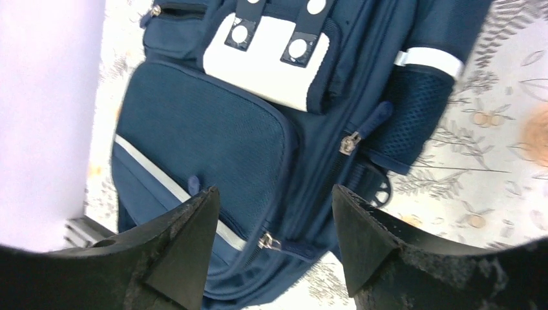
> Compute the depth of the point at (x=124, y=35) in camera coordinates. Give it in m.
0.545 m, roughly.
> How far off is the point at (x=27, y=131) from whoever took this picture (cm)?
That's 59.4 cm.
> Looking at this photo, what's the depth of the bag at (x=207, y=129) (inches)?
9.4 in.
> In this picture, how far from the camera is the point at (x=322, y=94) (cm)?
19.1 cm.
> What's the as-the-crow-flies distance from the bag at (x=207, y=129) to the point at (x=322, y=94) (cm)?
Somewhere around 10.4 cm.
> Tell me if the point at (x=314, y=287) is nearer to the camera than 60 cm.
yes
